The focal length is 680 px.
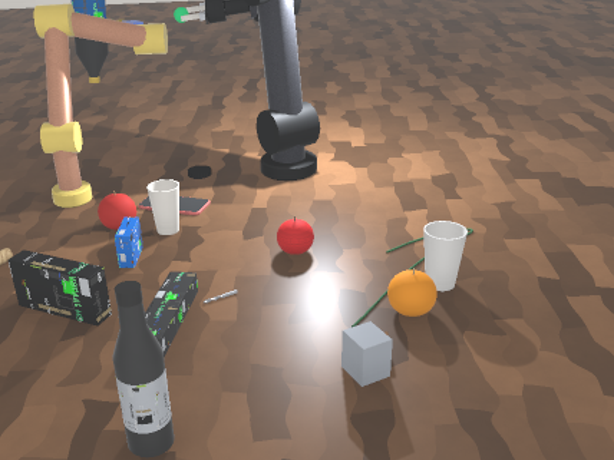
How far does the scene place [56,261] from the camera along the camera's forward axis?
3.575 ft

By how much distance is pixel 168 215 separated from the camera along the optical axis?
1352 mm

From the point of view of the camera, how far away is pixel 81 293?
1.064 metres

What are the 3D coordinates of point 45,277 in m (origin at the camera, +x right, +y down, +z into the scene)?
(-0.427, 0.077, 1.080)

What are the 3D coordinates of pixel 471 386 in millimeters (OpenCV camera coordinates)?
(224, 215, 960)

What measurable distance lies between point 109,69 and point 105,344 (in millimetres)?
1883

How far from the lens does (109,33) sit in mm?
1510

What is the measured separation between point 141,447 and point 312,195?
0.828 m

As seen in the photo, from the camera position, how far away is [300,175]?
1.618m

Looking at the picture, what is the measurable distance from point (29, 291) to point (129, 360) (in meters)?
0.437

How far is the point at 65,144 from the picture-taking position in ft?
4.726

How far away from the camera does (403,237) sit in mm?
1359

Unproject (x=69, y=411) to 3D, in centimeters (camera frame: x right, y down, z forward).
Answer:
(-32.4, 24.9, 90.1)

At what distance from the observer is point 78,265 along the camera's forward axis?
1.077m

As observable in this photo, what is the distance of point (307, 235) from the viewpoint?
1268mm
